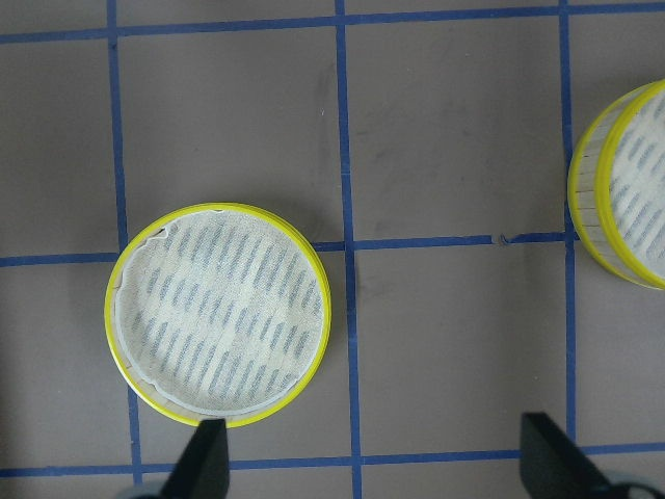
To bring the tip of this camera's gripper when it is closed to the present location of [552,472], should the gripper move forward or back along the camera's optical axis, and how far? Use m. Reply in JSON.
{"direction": "back", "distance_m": 0.035}

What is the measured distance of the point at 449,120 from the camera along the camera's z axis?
0.514 m

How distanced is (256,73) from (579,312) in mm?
436

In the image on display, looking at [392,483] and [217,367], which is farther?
[392,483]

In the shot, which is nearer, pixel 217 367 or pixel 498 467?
pixel 217 367

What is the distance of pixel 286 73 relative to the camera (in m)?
0.512

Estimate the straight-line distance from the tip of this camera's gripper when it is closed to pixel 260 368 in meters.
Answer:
0.362

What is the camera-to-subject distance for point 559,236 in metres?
0.521

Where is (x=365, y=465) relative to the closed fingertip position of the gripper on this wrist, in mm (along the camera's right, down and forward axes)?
(19, 184, 376)

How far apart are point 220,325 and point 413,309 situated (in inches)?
8.13

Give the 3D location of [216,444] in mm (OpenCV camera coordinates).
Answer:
(-33, 54, 131)

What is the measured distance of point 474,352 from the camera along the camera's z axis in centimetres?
52.8

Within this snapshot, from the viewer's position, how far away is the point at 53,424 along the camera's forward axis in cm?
53.5

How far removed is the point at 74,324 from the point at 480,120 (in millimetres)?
496

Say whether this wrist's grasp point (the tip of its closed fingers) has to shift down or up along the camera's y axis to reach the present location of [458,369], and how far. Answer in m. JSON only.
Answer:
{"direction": "down", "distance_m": 0.076}

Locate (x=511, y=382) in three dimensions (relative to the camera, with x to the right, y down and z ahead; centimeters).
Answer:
(19.1, 15.0, 53.0)

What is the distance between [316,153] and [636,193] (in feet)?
1.098

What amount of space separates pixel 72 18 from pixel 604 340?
674 millimetres

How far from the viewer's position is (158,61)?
0.513 meters

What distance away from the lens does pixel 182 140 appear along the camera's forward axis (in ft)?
1.695

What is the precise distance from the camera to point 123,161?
0.518 metres

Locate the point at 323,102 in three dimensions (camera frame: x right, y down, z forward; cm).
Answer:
(-1.6, -15.4, 51.4)

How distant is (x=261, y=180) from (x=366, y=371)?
23.9 cm

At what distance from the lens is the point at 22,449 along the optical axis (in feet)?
1.760
